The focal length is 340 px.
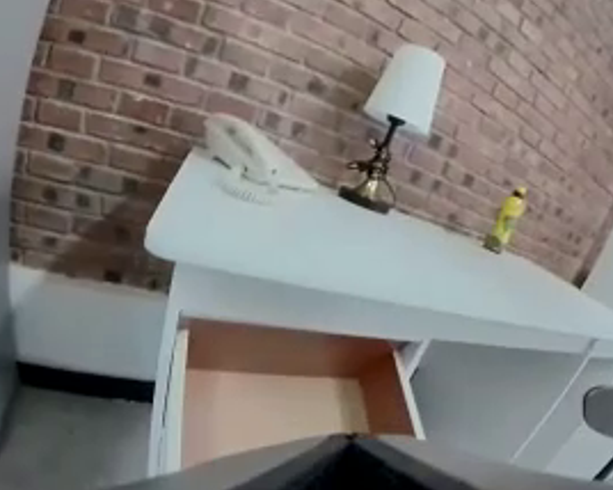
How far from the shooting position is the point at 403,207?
1.001 metres

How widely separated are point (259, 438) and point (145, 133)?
676 mm

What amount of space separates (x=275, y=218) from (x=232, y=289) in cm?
10.8

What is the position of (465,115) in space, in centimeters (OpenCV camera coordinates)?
(46.5, -39.7, 94.1)

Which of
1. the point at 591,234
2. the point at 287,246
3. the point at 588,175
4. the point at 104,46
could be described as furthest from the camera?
the point at 591,234

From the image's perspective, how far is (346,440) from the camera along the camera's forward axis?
98mm

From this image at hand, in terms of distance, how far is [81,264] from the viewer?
818mm

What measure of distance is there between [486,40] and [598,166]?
0.864 metres

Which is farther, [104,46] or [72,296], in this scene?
[72,296]

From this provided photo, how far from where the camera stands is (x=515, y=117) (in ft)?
3.255

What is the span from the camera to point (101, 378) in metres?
0.927

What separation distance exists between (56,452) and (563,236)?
6.514 ft

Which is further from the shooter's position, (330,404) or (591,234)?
(591,234)

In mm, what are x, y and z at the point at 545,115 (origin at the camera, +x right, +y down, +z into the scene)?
(828, -478, 1021)

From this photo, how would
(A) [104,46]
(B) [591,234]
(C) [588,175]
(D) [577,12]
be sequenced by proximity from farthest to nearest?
1. (B) [591,234]
2. (C) [588,175]
3. (D) [577,12]
4. (A) [104,46]

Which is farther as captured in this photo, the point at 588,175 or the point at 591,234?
the point at 591,234

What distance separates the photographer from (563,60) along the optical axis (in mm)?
957

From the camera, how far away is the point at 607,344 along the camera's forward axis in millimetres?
611

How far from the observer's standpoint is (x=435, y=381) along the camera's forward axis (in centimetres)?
100.7

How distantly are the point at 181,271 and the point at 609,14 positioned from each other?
67.26 inches

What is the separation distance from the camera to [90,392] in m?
0.931

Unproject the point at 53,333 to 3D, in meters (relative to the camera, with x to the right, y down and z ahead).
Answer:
(-0.698, 0.227, 0.841)

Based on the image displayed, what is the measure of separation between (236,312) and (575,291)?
1.069m
